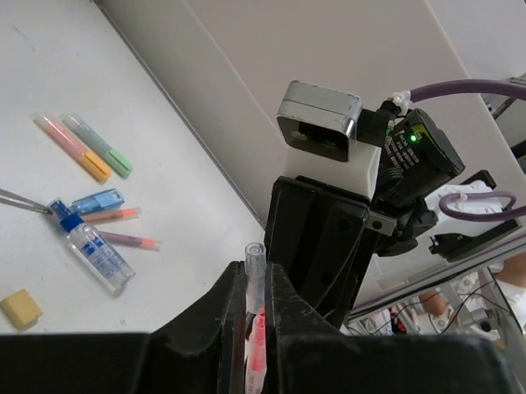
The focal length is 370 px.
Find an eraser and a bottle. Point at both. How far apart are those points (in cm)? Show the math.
Eraser: pixel (20, 308), depth ≈ 35.2 cm
Bottle: pixel (101, 255), depth ≈ 44.6 cm
Gap in the image plane ≈ 5.8 cm
Depth gap = 44.6 - 35.2 = 9.4 cm
Straight-line distance = √(gap in the image plane² + depth gap²) = √(5.8² + 9.4²) = 11.0 cm
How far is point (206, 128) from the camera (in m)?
0.887
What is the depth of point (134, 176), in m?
0.600
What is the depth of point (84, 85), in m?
0.604
